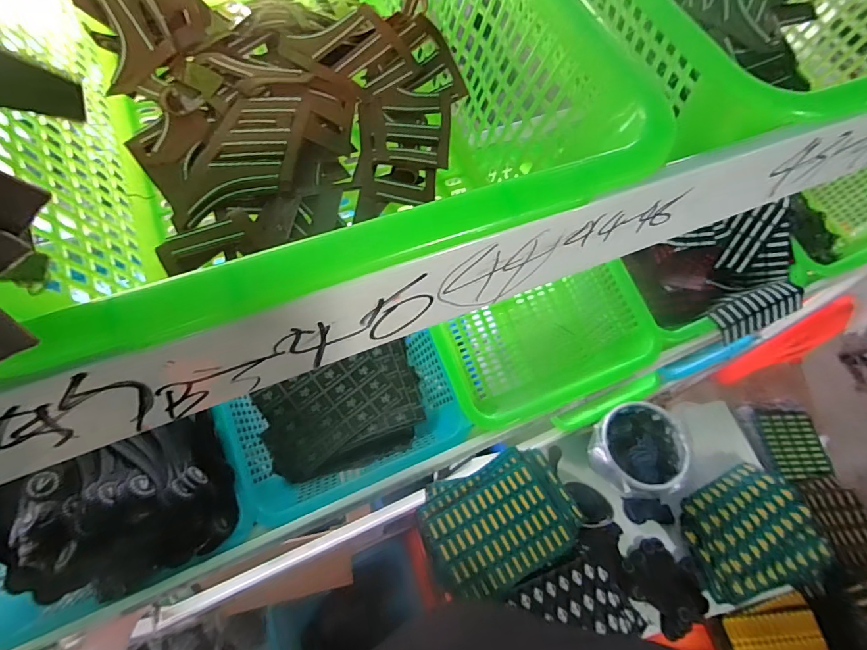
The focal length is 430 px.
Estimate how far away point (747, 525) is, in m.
0.783
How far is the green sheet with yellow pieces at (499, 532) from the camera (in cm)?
69.8
